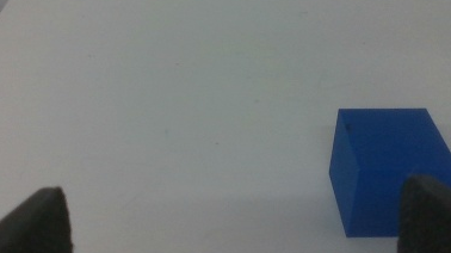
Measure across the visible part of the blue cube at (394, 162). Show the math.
True size ≈ 6.9 cm
Edge pixels: (394, 109), (394, 236)
Apparent size = 236 - 109 = 127 px
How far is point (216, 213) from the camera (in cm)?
30.9
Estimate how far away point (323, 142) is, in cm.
36.0
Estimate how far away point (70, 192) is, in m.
0.32
